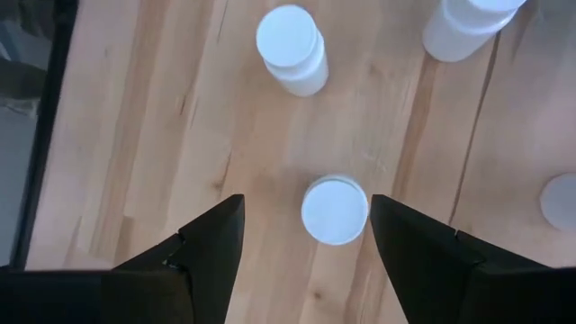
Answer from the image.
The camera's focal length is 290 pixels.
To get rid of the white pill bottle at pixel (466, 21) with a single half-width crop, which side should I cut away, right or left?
right
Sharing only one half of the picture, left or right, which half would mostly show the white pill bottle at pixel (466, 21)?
right
